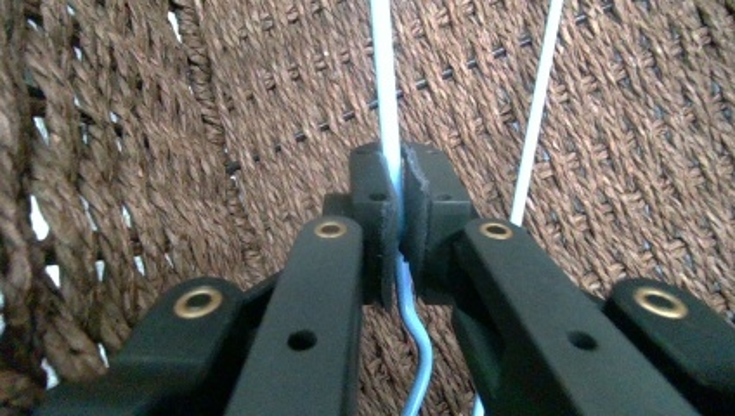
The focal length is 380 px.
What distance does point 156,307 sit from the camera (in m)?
0.06

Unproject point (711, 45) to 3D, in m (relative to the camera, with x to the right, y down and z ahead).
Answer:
(0.141, -0.066, 0.153)

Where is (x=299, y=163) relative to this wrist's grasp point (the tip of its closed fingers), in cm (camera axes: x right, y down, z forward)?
(-3.3, -1.4, 5.0)

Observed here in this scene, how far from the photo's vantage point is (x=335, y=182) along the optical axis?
157 mm

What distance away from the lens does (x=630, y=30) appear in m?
0.15

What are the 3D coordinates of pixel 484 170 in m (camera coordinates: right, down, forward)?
(0.048, -0.015, 0.155)

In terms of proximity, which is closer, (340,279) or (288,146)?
(340,279)

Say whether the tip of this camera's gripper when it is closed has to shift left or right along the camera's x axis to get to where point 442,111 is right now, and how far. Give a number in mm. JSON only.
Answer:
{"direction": "right", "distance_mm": 27}

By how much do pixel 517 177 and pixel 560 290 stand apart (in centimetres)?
10.1

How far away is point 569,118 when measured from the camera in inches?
6.06

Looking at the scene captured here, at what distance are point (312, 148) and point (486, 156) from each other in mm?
72

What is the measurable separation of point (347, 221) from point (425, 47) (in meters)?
0.11

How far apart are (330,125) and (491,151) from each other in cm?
6.8

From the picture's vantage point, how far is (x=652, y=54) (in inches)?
6.04

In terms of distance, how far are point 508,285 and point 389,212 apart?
32mm

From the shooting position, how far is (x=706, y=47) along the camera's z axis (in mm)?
153

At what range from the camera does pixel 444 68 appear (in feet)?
0.51

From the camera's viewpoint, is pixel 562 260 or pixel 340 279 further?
pixel 562 260

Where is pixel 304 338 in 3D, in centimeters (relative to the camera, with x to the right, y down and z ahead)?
(-0.9, 1.9, 5.5)

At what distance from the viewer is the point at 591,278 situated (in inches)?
5.98

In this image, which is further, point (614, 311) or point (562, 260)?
point (562, 260)

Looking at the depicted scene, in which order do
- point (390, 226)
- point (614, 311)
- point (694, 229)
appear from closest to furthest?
point (614, 311) → point (390, 226) → point (694, 229)

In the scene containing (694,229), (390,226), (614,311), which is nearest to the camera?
(614,311)

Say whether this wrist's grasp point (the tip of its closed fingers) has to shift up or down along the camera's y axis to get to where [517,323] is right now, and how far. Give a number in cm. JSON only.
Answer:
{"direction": "down", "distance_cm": 2.2}

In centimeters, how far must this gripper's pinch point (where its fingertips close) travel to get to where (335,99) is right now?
6.7

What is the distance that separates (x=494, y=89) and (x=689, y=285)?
0.365 feet

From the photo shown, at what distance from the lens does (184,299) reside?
6.2cm
